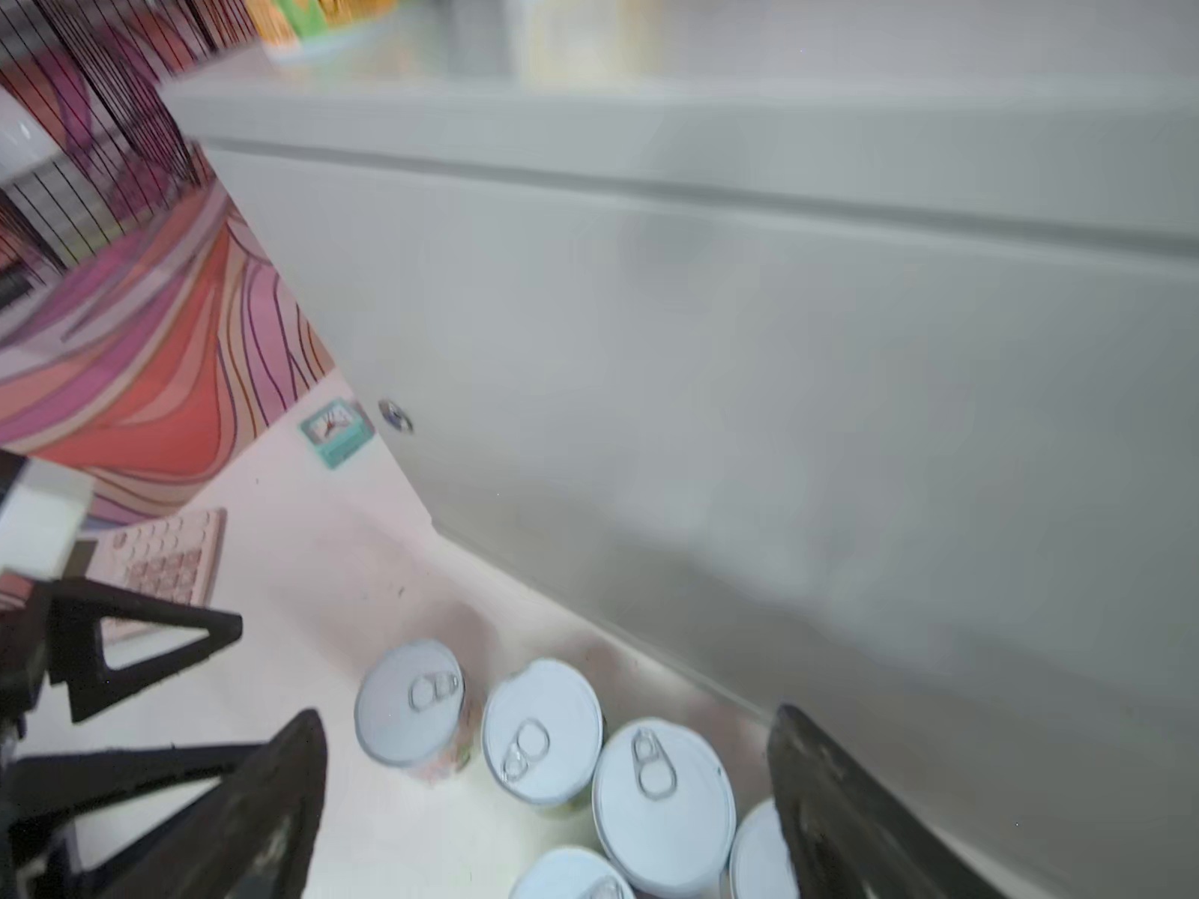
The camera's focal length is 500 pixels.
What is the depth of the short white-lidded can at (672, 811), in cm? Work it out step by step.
Real size ≈ 7.4 cm
Endpoints: (593, 791), (734, 828)
Apparent size = √((734 − 593)² + (828 − 791)²) = 146 px
Depth = focal length × real size ÷ apparent size = 500 × 7.4 ÷ 146 = 25.3 cm
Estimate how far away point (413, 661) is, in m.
0.347
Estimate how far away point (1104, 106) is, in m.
0.073
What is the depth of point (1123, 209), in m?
0.079
